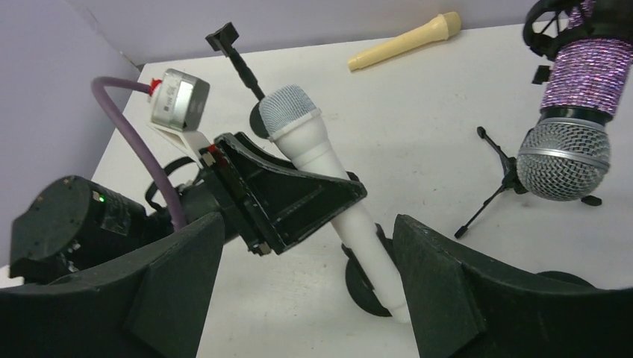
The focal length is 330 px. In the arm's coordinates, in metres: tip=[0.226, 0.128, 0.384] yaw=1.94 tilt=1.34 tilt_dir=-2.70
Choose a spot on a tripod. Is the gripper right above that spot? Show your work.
Tripod: pixel (510, 183)
Where the gripper would land: (362, 275)
Offset right in the image: about 0.199 m
Offset up in the image: about 0.148 m
Image right, in the arm's axes = (cos(yaw), sin(yaw)) = (cos(1.94), sin(1.94)) = (-0.361, 0.933)
Image up, in the arm's axes = (-sin(yaw), cos(yaw)) = (-0.933, -0.361)
Move = offset right * image right + offset up * image up = 0.199 * (-0.361, 0.933) + 0.148 * (-0.933, -0.361) = (-0.210, 0.132) m
New position = tip + move = (0.226, 0.128) + (-0.210, 0.132) = (0.016, 0.260) m
Length of the move = sqrt((-0.210)^2 + 0.132^2) = 0.248 m
Lined up (within 0.02 m)? 0.248 >= 0.02, so no
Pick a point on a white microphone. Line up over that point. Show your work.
White microphone: pixel (291, 115)
Where the gripper would land: (362, 275)
Offset right in the image: about -0.033 m
Offset up in the image: about 0.108 m
Image right, in the arm's axes = (cos(yaw), sin(yaw)) = (cos(1.94), sin(1.94)) = (-0.361, 0.933)
Image up, in the arm's axes = (-sin(yaw), cos(yaw)) = (-0.933, -0.361)
Move = offset right * image right + offset up * image up = -0.033 * (-0.361, 0.933) + 0.108 * (-0.933, -0.361) = (-0.089, -0.070) m
New position = tip + move = (0.226, 0.128) + (-0.089, -0.070) = (0.137, 0.058) m
Length of the move = sqrt((-0.089)^2 + (-0.070)^2) = 0.113 m
Already lined up (within 0.02 m)? 0.113 >= 0.02, so no
